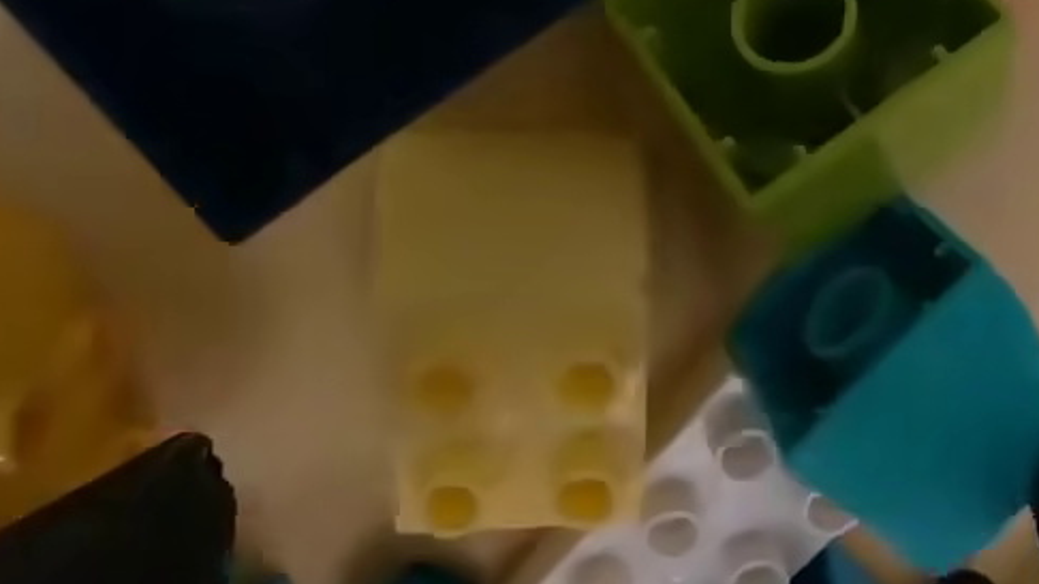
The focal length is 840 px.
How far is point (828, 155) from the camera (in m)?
0.083
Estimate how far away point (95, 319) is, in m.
0.112
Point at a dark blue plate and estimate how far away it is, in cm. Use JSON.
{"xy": [351, 110], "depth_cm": 5.6}
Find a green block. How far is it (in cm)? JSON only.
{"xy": [809, 24], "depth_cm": 9.4}
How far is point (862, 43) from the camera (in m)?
0.089
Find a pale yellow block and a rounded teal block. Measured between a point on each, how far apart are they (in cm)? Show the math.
Pale yellow block: at (514, 326), depth ≈ 9.8 cm
Rounded teal block: at (916, 398), depth ≈ 9.4 cm
Difference in the image plane ≈ 4.6 cm
Depth difference = 9.8 - 9.4 = 0.4 cm
Straight-line distance = sqrt(difference in the image plane^2 + depth difference^2) = sqrt(4.6^2 + 0.4^2) = 4.6 cm
